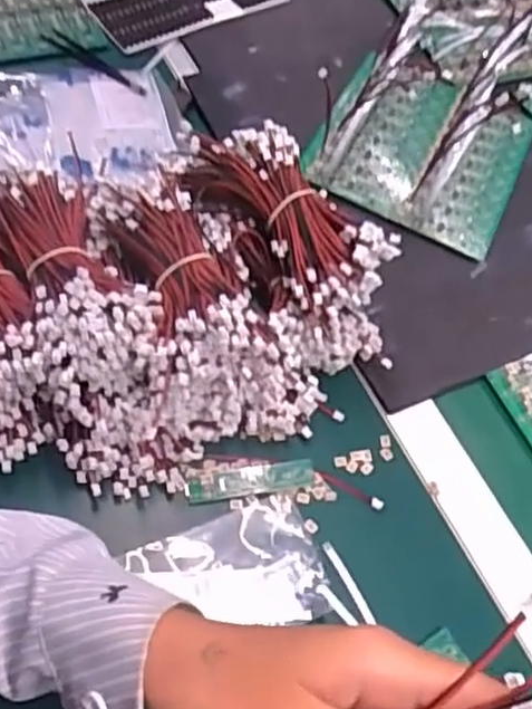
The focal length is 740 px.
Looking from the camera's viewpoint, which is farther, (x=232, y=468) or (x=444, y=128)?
(x=444, y=128)

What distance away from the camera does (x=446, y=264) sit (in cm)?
61.9

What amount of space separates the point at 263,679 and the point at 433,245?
461 millimetres

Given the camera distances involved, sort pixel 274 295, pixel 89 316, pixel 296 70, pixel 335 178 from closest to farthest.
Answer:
pixel 89 316 < pixel 274 295 < pixel 335 178 < pixel 296 70

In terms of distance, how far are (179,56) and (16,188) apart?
0.306 m

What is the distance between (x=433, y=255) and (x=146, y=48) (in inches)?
13.03

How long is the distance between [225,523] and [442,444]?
17.1cm

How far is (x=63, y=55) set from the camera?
663 mm

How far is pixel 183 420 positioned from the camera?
47.8cm

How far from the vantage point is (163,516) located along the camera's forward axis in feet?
1.587

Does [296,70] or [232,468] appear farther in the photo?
[296,70]

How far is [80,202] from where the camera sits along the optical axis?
19.35 inches

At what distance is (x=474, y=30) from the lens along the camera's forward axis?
728 mm

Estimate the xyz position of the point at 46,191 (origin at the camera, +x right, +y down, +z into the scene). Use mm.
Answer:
(-142, -105, 477)

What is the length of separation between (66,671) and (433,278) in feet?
1.430

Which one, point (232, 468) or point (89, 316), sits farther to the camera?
point (232, 468)

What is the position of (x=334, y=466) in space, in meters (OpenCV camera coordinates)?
(0.046, 0.077, 0.510)

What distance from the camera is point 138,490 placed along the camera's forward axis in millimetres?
477

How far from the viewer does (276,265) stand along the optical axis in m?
0.559

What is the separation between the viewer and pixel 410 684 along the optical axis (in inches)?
8.90

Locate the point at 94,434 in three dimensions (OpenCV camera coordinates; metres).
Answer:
(-0.106, 0.050, 0.454)

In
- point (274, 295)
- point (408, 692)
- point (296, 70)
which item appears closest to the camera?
point (408, 692)
